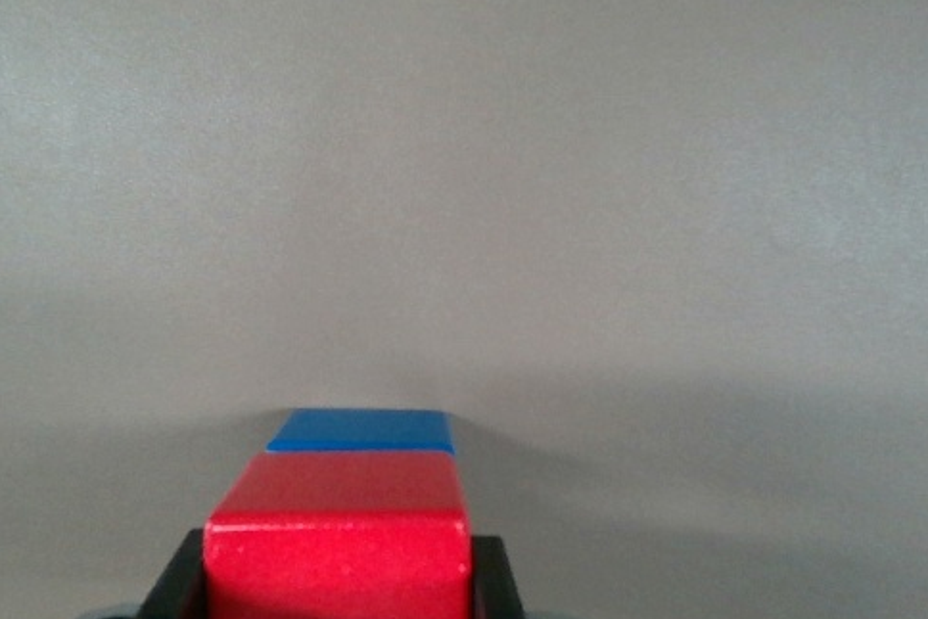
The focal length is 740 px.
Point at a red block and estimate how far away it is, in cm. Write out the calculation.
Location: (338, 552)
Opposite edges: (210, 609), (469, 605)
Size in pixels = √((469 − 210)² + (609 − 605)²) = 259 px
True size ≈ 4.7 cm
Distance = focal length × true size ÷ size in pixels = 740 × 4.7 ÷ 259 = 13.4 cm
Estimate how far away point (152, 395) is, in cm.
23.7
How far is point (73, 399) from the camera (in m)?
0.24
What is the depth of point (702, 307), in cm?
23.2
